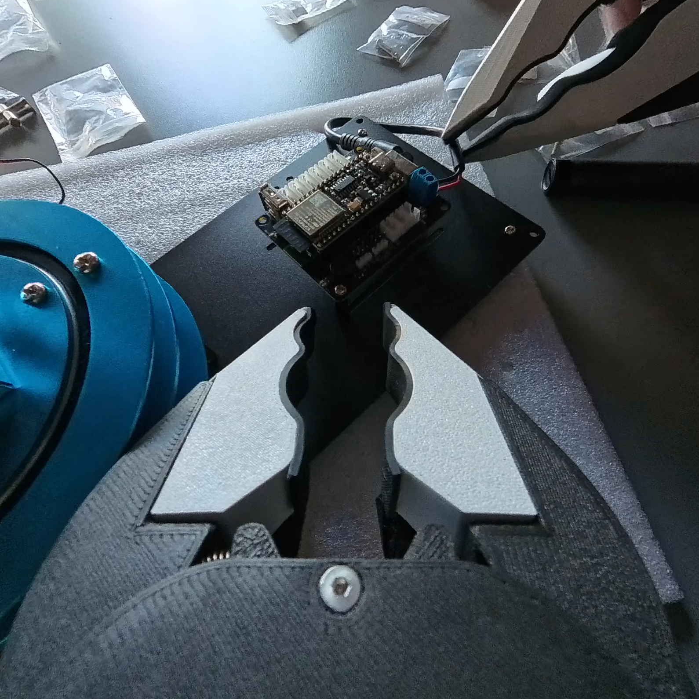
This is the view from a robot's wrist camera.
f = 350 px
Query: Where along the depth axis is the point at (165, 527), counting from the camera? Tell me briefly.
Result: It's 6.3cm away.
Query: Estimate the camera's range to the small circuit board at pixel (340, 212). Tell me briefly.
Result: Maybe 13.9cm.
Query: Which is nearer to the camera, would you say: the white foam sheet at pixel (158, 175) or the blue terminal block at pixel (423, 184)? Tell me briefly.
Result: The blue terminal block, I think.
